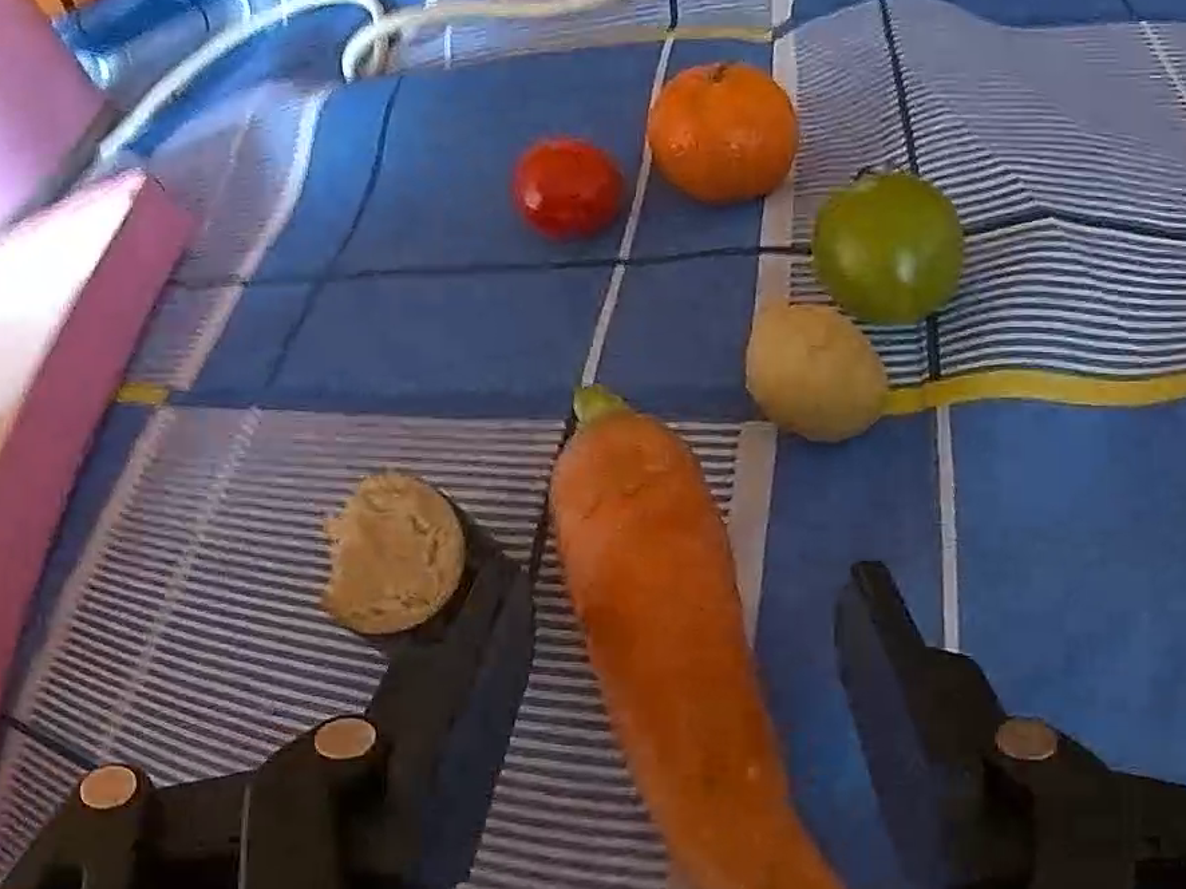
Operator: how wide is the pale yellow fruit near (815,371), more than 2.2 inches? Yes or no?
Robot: No
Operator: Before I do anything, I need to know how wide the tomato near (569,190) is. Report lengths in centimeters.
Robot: It's about 3.0 centimeters across.
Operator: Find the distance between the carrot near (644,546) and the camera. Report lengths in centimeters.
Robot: It's 13.0 centimeters away.
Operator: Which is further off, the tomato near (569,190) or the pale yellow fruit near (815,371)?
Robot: The tomato lies farther out.
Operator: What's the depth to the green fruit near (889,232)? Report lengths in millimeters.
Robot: That's 165 millimeters.
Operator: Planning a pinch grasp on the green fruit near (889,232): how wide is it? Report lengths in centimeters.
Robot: Looks like 3.2 centimeters.
